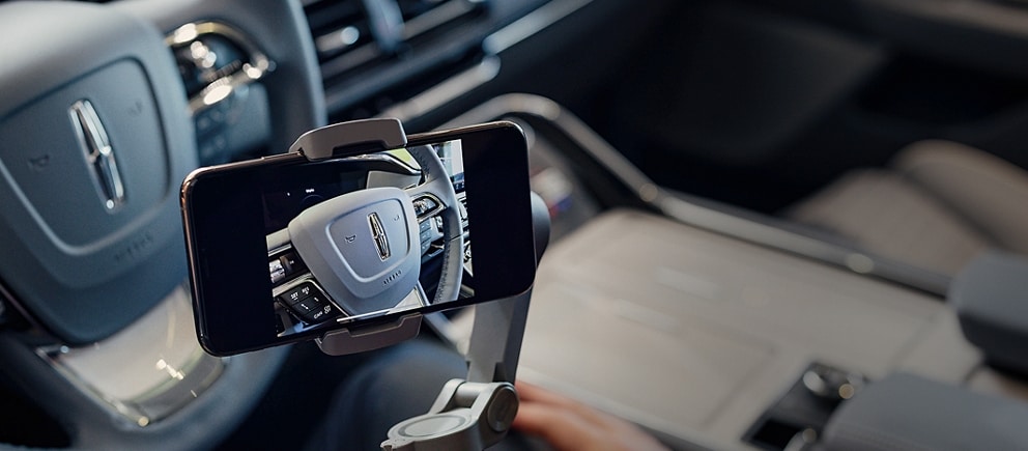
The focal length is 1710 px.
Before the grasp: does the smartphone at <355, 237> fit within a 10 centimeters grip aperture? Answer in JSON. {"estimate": true}
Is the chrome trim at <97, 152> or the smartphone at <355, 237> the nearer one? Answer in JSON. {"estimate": "smartphone"}
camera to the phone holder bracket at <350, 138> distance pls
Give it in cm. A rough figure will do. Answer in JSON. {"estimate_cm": 71}
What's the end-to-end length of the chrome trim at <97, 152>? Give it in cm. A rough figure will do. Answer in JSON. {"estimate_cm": 6}
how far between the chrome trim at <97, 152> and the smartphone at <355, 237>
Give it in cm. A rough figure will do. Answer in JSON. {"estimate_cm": 21}
